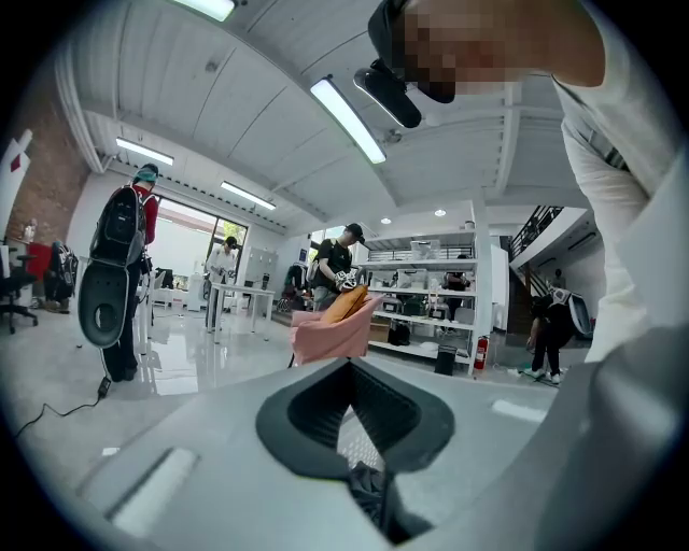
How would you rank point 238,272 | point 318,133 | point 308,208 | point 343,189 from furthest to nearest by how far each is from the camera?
1. point 238,272
2. point 308,208
3. point 343,189
4. point 318,133

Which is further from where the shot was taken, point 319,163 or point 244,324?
point 244,324

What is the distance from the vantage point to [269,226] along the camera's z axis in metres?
4.591

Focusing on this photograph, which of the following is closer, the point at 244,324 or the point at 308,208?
the point at 244,324

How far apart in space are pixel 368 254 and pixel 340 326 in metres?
2.366

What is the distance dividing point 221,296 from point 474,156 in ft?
12.409

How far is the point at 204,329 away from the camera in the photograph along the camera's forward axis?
6.372ft

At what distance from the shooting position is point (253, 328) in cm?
244.3

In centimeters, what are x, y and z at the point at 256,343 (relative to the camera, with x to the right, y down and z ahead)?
(-123.7, 93.7, 198.8)

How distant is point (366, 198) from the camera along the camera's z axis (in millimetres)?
3120

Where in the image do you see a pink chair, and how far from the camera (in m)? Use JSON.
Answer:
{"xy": [333, 328], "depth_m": 1.063}

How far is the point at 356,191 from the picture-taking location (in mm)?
2911

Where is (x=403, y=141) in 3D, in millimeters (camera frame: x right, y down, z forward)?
(723, -1722, 1661)

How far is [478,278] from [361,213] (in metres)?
2.596

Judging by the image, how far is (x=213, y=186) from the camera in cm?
283.9

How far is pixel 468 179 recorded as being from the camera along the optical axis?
201.0 centimetres

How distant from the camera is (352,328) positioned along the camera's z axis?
3.817 feet

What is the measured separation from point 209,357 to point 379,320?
2170mm
